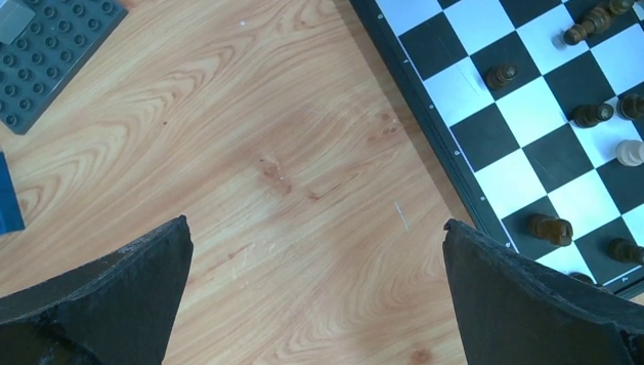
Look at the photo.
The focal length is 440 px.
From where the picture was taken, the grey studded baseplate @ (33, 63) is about 33.3 centimeters away.
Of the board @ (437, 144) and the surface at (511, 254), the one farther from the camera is the board @ (437, 144).
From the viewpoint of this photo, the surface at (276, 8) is 32.7 centimeters away.
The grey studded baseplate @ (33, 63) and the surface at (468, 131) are 32.6 centimeters apart.
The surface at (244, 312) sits 33.4 centimeters from the camera.
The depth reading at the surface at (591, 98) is 29.2 centimeters.
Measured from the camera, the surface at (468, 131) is 29.9 centimeters away.
